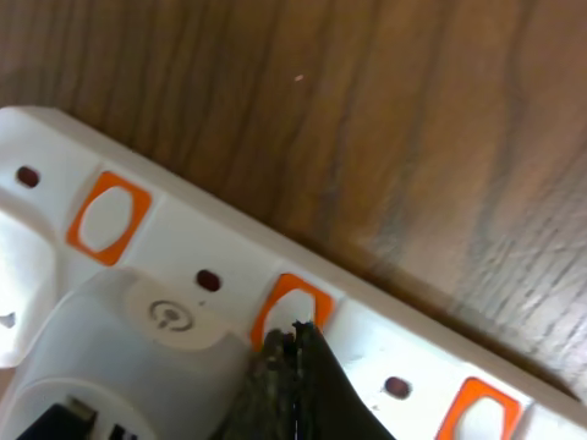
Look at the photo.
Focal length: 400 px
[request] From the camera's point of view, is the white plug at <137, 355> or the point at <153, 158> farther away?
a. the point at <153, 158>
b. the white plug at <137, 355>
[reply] a
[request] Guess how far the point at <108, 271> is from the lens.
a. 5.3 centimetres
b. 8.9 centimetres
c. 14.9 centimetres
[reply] b
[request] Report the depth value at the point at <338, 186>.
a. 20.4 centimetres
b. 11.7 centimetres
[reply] b
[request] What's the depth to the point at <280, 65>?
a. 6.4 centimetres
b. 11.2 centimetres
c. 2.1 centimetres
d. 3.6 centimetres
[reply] b
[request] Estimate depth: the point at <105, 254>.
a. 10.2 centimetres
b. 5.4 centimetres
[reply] a
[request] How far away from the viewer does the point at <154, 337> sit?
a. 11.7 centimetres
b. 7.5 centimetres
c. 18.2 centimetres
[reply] b
